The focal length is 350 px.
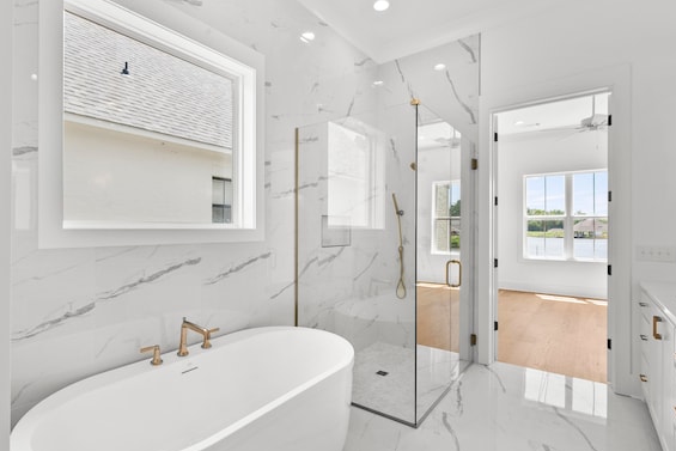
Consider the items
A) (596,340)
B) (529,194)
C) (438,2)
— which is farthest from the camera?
(529,194)

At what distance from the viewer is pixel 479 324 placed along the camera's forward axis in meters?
3.21

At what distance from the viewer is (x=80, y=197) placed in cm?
165

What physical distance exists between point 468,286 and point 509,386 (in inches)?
33.8

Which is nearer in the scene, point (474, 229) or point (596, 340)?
point (474, 229)

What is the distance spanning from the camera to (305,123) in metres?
2.80

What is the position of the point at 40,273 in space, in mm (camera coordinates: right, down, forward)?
(-1237, 199, 1419)

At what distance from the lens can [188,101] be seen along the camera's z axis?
2142mm

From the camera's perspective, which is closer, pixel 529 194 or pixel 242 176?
pixel 242 176

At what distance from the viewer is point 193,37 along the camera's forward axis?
2013 millimetres

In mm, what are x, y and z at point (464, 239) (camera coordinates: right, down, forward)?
(1120, 131, 3184)

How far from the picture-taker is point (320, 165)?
2770 millimetres

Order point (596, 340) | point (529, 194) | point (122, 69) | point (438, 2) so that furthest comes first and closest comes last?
point (529, 194)
point (596, 340)
point (438, 2)
point (122, 69)

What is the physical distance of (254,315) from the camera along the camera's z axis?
2336 mm

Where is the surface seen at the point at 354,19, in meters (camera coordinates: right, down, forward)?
(0.14, -1.82, 3.19)

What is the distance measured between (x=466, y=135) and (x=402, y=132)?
981 millimetres

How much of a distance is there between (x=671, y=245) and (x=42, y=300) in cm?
367

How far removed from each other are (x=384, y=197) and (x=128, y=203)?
168 centimetres

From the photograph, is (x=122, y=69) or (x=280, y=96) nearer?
(x=122, y=69)

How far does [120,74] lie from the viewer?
1.82m

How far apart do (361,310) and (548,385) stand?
1.54 meters

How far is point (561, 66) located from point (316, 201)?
2238mm

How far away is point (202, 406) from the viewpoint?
5.75ft
